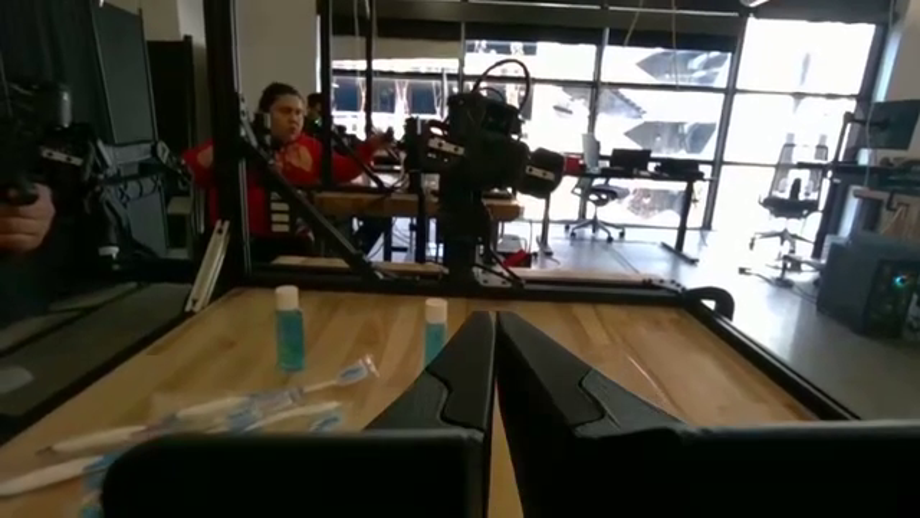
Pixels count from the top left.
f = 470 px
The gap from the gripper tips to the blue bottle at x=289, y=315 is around 43.0 centimetres.
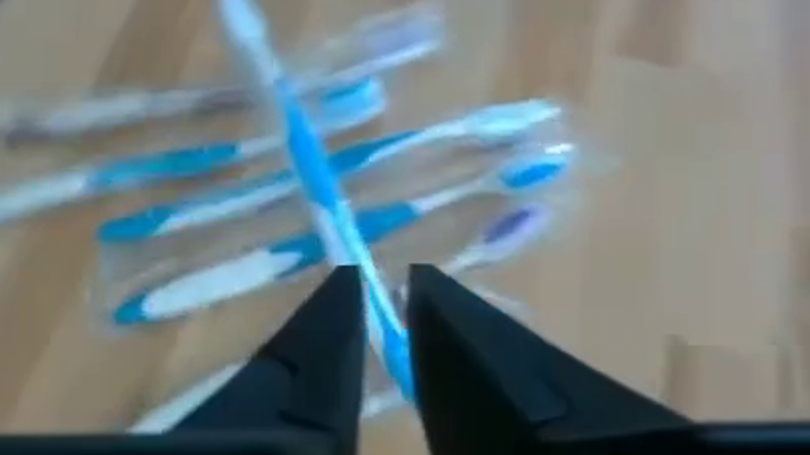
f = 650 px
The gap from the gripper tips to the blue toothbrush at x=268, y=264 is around 13.9 centimetres.
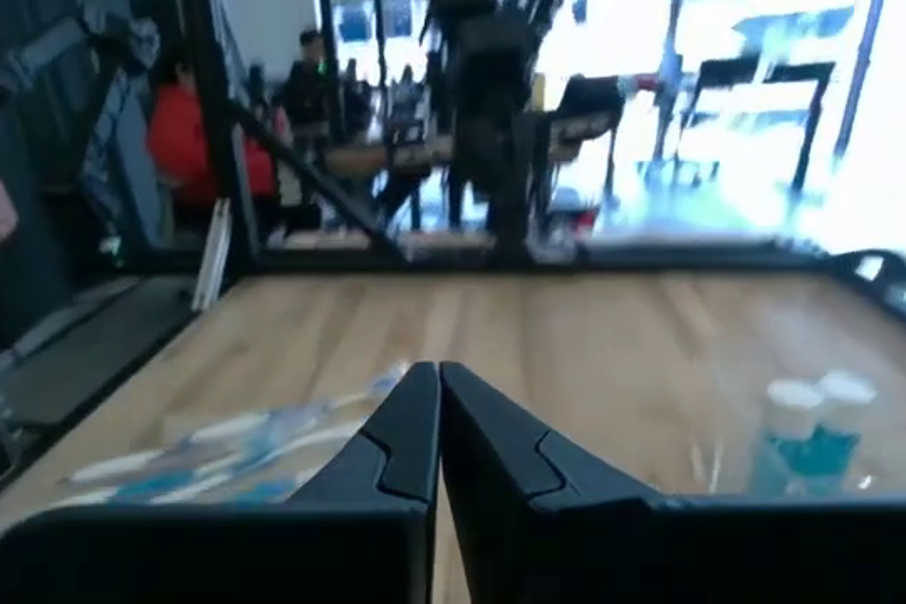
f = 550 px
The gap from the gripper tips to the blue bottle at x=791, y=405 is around 24.3 centimetres.
